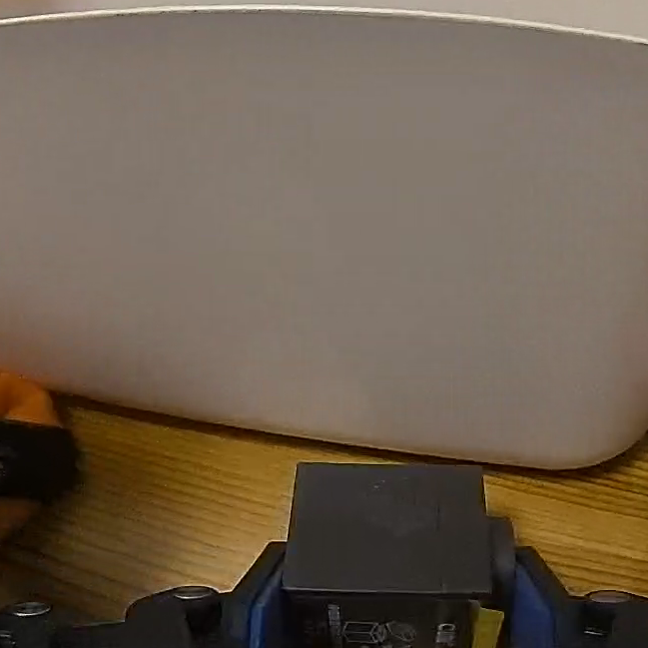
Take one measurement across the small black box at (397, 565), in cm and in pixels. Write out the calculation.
True span ≈ 3.7 cm
Endpoints: (285, 563), (501, 567)
Span in the image = √((501 - 285)² + (567 - 563)²) = 216 px
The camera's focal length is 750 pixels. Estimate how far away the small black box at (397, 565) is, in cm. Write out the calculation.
Distance = focal length · true span / span in the image = 750 · 3.7 / 216 = 12.8 cm
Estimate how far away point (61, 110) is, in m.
0.128
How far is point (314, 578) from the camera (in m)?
0.121
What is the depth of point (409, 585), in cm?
12.0
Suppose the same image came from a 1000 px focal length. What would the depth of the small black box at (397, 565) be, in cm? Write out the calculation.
Distance = focal length · true span / span in the image = 1000 · 3.7 / 216 = 17.1 cm
